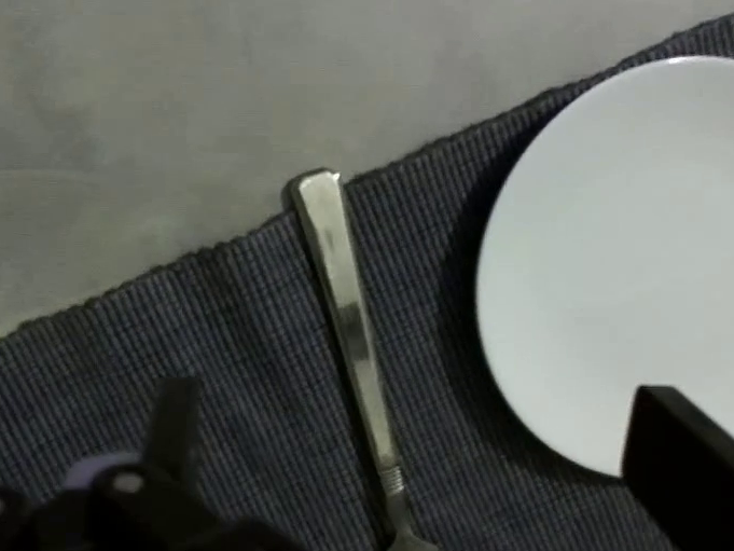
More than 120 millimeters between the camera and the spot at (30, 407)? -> yes
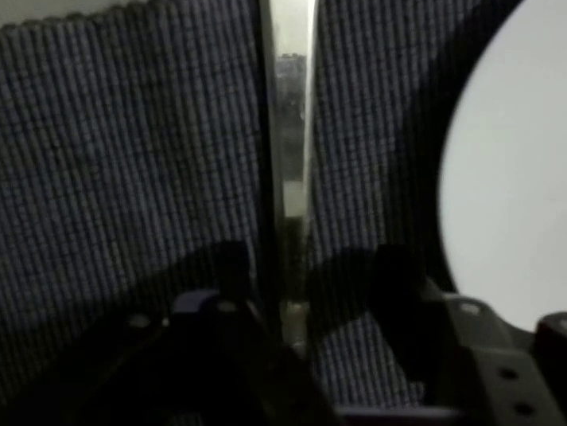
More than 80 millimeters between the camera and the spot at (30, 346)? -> yes
